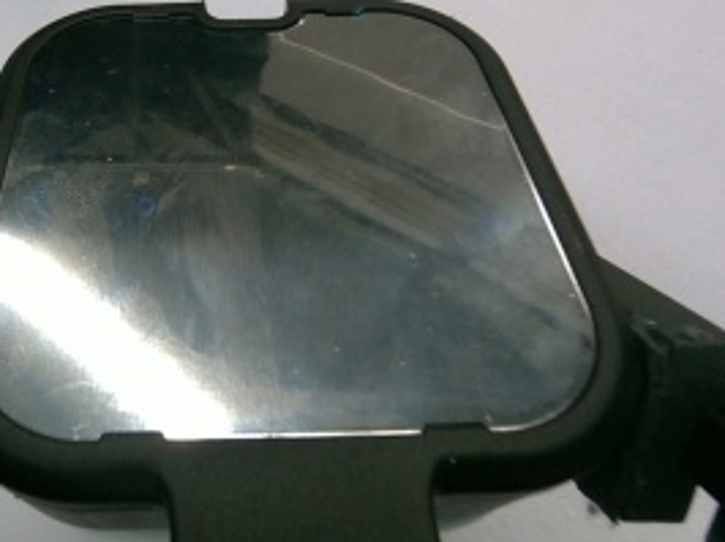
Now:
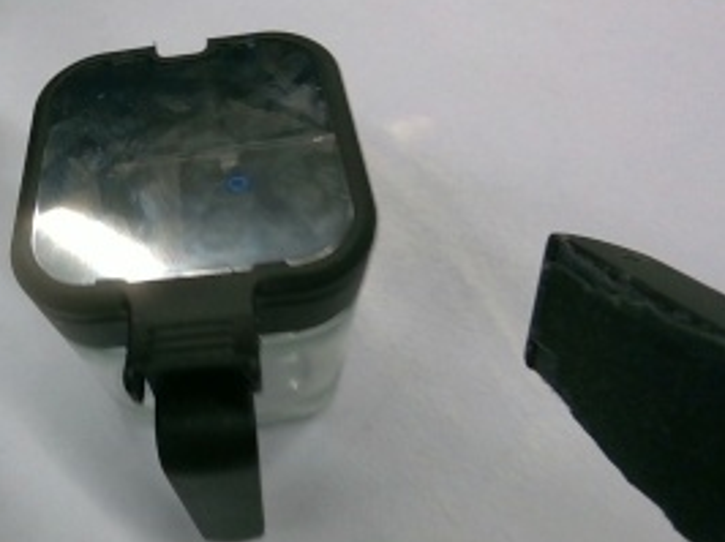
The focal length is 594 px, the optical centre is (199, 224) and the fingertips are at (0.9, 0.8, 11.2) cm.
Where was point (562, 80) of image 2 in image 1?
[648, 108]
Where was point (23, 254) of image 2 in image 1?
out of view
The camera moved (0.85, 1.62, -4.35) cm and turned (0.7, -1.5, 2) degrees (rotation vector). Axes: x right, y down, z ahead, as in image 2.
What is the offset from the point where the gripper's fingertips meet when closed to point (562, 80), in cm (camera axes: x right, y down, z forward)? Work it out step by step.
Same point in image 1: (648, 108)
Lens distortion: small
Corrected for the turn = (648, 108) rotated by (-0.7, 1.5, -2) degrees = (667, 97)
Shift in x = 667 − 562 = 105 px
Pixels from centre = 667 − 199 = 468 px
Depth = (focal length × move right − pixels from centre × move ahead) ÷ shift = (594 × 0.85 − 468 × (-4.35)) ÷ 105 = (504.9 − (-2035.8)) ÷ 105 = 2540.7 ÷ 105 = 24.2 cm
Right of the camera ≈ 15.0 cm
Down from the camera ≈ -6.0 cm
From the fingertips = (right, down, depth) − fingertips = (15.0, -6.0, 24.2) − (0.9, 0.8, 11.2) = (14.1, -6.8, 13.0) cm
Would the fingertips close on that exact spot? no
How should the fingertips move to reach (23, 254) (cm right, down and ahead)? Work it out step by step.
Same point in image 1: out of view, so can't triangulate
Depth ≈ 12.0 cm
Right of the camera = (x − centre x) × depth ÷ focal length = (23 − 199) × 12.0 ÷ 594 = -3.6 cm
Down from the camera = (y − centre y) × depth ÷ focal length = (254 − 224) × 12.0 ÷ 594 = 0.6 cm
From the fingertips = (right, down, depth) − fingertips = (-3.6, 0.6, 12.0) − (0.9, 0.8, 11.2) = (-4.5, -0.2, 0.8) cm
Would the fingertips close on that exact spot? maybe
